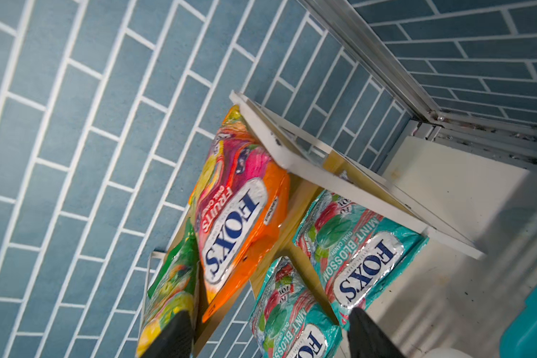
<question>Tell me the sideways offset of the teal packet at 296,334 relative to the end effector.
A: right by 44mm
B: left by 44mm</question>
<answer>A</answer>
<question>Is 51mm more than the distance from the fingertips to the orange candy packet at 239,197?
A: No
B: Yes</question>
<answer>A</answer>
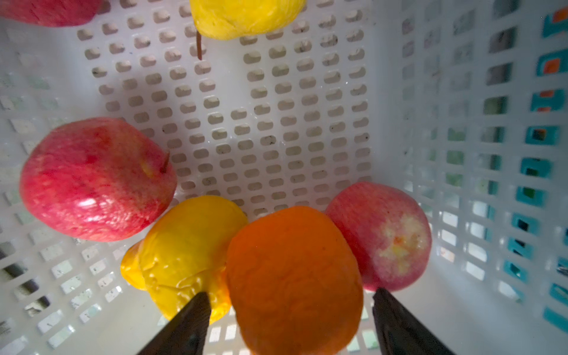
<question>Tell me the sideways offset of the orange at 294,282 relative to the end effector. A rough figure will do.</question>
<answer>right by 3mm</answer>
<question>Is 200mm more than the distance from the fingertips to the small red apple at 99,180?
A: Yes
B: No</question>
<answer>A</answer>
